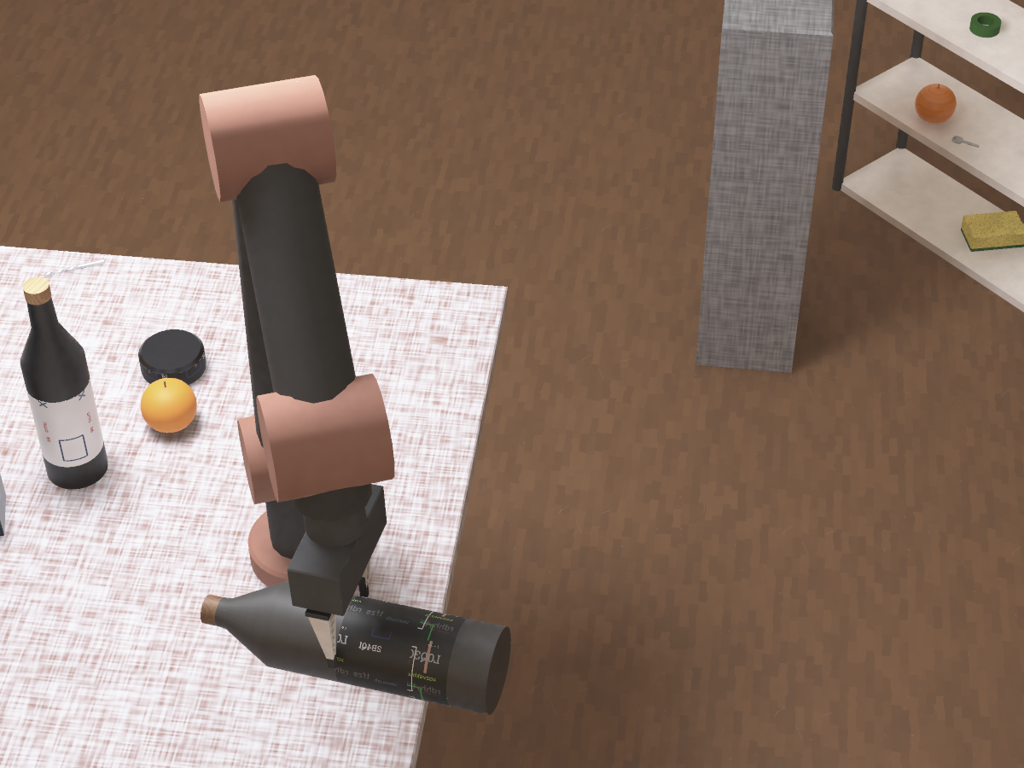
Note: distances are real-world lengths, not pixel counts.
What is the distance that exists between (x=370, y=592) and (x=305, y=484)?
58.5 centimetres

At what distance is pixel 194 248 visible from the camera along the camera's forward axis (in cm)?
397.7

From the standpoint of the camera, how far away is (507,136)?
423.8 cm

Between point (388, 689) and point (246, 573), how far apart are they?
1.471 feet

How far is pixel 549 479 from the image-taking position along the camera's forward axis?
3.515 meters

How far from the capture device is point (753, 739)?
3110mm

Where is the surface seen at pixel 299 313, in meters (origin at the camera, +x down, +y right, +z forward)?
(-0.063, -0.190, 1.775)

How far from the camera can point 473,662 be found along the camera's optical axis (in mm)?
1924

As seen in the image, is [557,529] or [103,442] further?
[557,529]

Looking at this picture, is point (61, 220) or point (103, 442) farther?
point (61, 220)

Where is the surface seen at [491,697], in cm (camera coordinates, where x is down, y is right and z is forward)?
(30.7, -2.0, 195.1)

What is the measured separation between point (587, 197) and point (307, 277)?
2.349 meters

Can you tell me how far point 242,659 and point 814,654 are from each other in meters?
1.258

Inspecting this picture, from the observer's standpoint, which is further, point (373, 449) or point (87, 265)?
point (87, 265)

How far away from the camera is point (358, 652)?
76.73 inches

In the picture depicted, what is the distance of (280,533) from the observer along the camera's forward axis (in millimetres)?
2302

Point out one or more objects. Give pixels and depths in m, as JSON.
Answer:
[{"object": "bottle", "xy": [375, 646], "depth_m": 1.946}]

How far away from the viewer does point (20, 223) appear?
4039 millimetres
